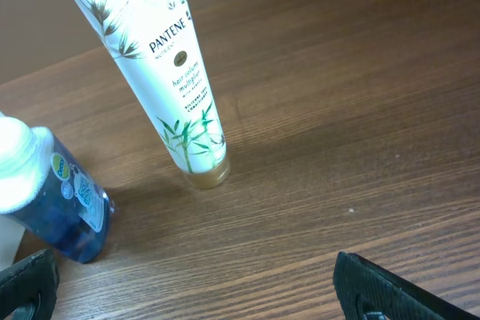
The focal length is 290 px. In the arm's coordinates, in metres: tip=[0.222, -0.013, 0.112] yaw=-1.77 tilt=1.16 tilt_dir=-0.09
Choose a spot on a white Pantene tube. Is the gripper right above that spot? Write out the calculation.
White Pantene tube: at (144, 28)
Spot straight below the gripper: below the picture
Error right in the picture ≈ -0.025 m
Error up in the picture ≈ 0.116 m
Picture right, in the arm's axes = (cos(yaw), sin(yaw)) = (cos(-1.77), sin(-1.77)) = (-0.198, -0.980)
Picture up, in the arm's axes = (-sin(yaw), cos(yaw)) = (0.980, -0.198)
Move = error right * picture right + error up * picture up = -0.025 * (-0.198, -0.980) + 0.116 * (0.980, -0.198) = (0.119, 0.002) m
Goal = tip + move = (0.222, -0.013) + (0.119, 0.002) = (0.341, -0.011) m
Distance to move = sqrt(0.119^2 + 0.002^2) = 0.119 m
Lined up (within 0.02 m)? 0.119 >= 0.02, so no
